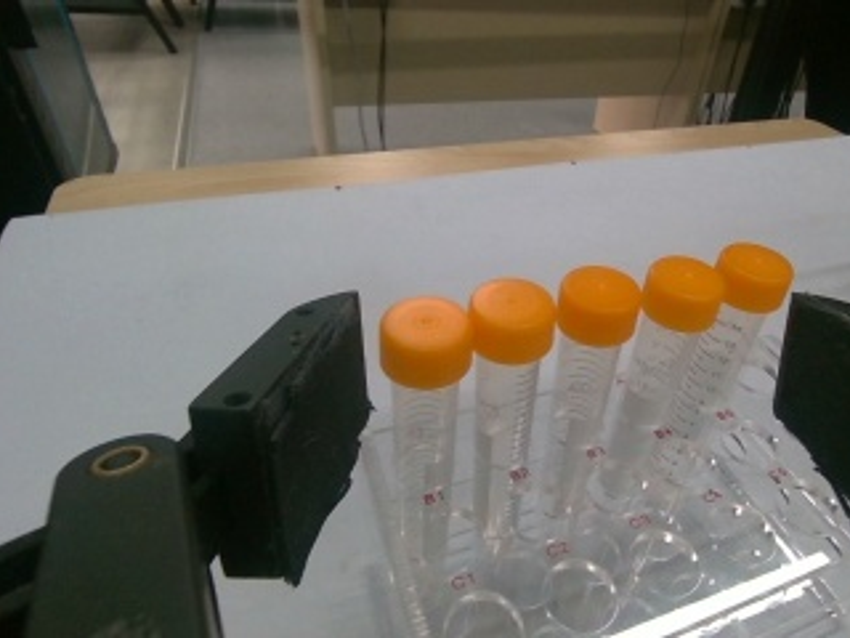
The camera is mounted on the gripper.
open gripper how much for the orange screw cap seen at (423, 325) (centimetres)?
Answer: 1.9 centimeters
What distance is the orange screw cap seen at (423, 325) from the camera at (centimetres)?
Answer: 12.7 centimeters
